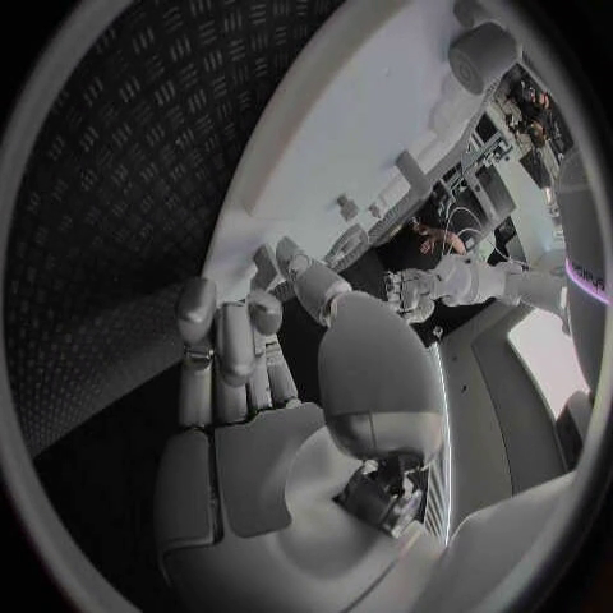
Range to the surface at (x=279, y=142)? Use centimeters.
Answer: 5.3cm.
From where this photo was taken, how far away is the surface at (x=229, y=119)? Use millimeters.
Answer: 44mm.
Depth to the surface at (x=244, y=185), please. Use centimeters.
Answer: 6.9cm.
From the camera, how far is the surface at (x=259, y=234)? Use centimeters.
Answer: 11.8cm.
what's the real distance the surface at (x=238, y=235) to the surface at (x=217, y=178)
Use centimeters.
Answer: 4.2cm.
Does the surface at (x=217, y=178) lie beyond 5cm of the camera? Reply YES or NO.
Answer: YES.
